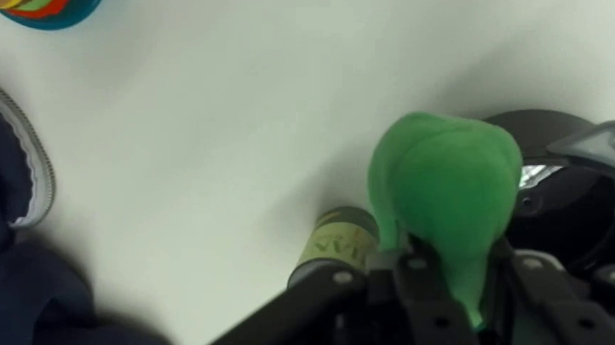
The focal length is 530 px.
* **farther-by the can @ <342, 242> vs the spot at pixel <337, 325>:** 6.3 in
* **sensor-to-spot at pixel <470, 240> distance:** 5.7 in
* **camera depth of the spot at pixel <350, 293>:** 4.5 in
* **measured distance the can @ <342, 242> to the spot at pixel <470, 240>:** 5.2 in
